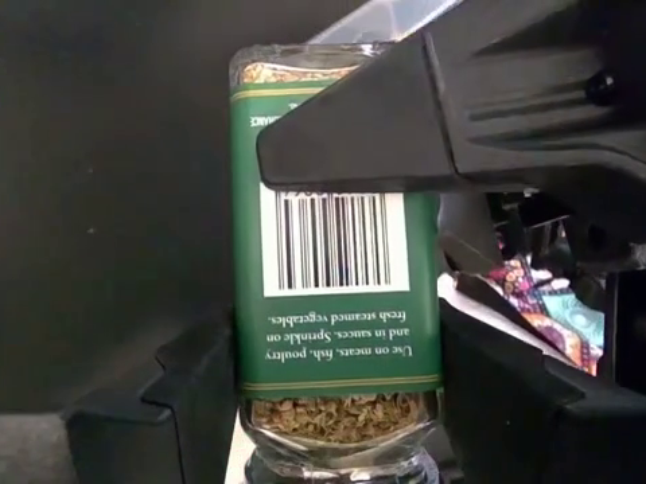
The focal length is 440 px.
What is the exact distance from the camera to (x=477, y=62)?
0.085 metres

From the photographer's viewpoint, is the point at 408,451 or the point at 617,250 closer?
the point at 408,451

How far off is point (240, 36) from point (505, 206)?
9.01 inches

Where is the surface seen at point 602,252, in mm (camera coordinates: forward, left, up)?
(132, -81, -3)

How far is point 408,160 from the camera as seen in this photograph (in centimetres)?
8.1

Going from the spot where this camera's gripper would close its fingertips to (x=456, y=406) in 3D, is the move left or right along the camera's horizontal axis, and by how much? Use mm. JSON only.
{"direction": "right", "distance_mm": 24}

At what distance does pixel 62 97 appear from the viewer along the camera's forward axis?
0.793 ft

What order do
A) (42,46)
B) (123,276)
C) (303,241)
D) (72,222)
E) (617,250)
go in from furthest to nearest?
1. (123,276)
2. (72,222)
3. (42,46)
4. (617,250)
5. (303,241)

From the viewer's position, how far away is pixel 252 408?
8.6 cm

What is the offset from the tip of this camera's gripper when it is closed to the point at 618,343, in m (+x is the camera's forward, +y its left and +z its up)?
(0.034, -0.092, -0.012)

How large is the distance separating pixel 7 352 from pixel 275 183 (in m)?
0.309

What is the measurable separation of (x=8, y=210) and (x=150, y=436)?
26.7 centimetres

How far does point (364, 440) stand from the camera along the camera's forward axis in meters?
0.086

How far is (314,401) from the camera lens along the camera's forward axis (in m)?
0.086

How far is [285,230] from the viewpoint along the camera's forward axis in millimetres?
82

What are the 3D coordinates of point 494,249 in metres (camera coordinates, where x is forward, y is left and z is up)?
(0.151, -0.058, -0.003)

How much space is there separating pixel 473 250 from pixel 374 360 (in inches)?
3.15

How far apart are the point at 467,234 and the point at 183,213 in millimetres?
243

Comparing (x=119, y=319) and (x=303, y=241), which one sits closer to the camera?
(x=303, y=241)

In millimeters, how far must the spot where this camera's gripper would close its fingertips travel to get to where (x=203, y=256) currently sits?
276

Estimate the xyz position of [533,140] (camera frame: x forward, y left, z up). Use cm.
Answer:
(8.5, -3.9, 1.9)

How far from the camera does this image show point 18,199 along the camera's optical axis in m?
0.250

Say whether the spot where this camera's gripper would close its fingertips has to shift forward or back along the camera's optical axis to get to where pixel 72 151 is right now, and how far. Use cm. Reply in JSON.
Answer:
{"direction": "forward", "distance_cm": 14.8}

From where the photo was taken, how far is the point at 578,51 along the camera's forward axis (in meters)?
0.087

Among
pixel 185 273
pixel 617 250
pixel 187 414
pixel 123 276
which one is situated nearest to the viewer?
pixel 187 414

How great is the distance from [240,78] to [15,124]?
216mm

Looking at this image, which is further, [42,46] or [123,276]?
[123,276]
